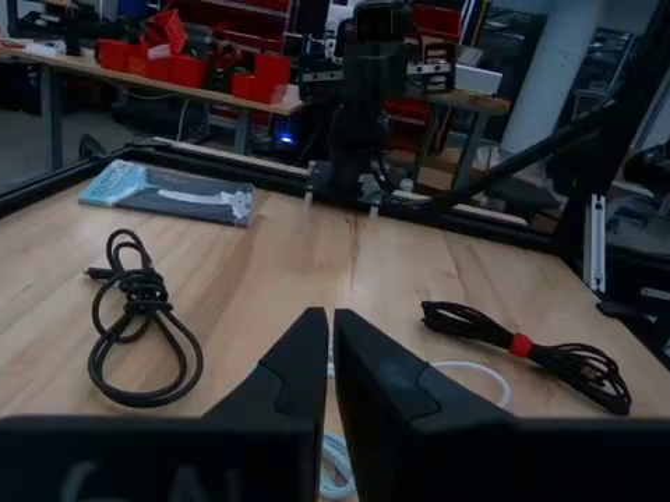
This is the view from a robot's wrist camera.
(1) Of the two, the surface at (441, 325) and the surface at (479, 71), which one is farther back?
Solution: The surface at (479, 71)
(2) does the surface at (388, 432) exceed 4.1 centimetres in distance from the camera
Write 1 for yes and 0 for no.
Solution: 1
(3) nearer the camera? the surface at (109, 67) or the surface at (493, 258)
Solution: The surface at (493, 258)
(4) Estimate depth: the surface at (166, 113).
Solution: 329.0 centimetres
